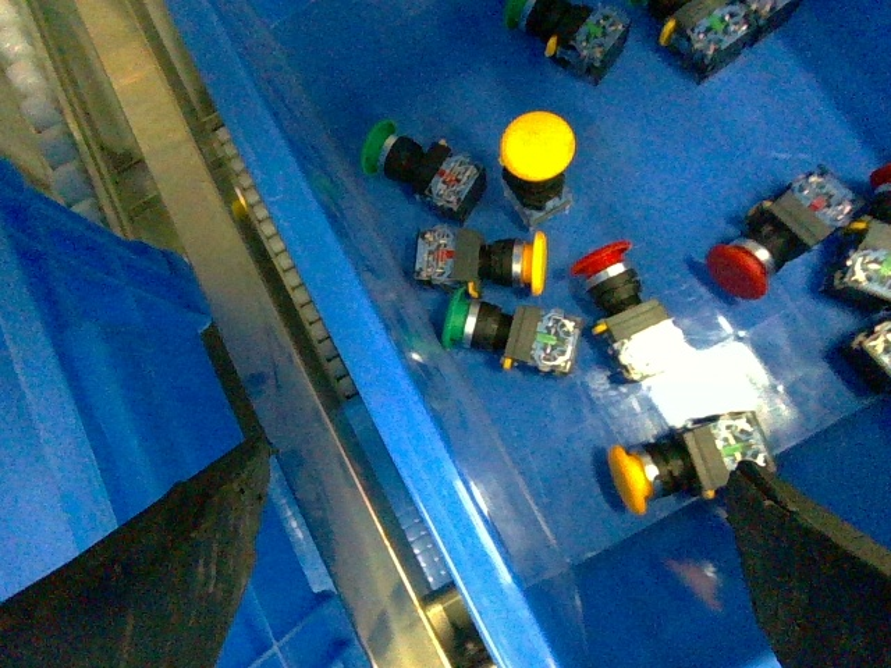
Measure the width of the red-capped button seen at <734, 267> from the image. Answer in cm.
4 centimeters
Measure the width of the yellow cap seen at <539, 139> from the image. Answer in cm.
4 centimeters
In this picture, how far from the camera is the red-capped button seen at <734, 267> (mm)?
304 millimeters
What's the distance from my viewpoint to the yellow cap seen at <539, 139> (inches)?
11 inches
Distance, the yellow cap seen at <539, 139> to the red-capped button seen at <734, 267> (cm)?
13 centimeters
